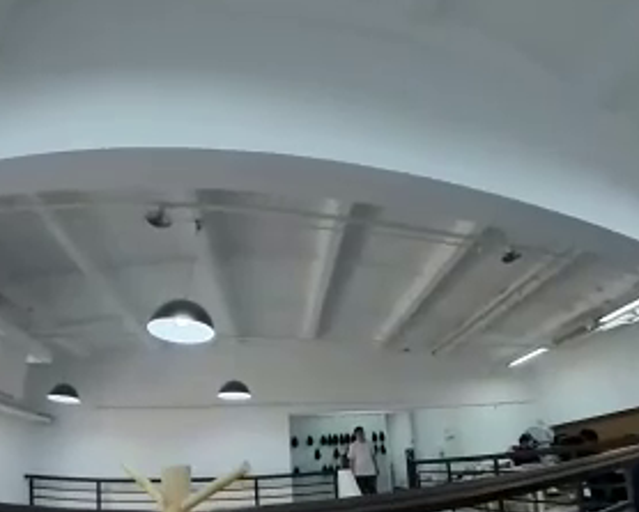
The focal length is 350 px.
[INFO] the spot at (568, 120) rearward offset from the spot at (617, 249): 43 centimeters
[INFO] the spot at (433, 42) rearward offset from the spot at (164, 143): 97 centimeters
[INFO] the spot at (610, 148) rearward offset from the spot at (467, 180): 62 centimeters
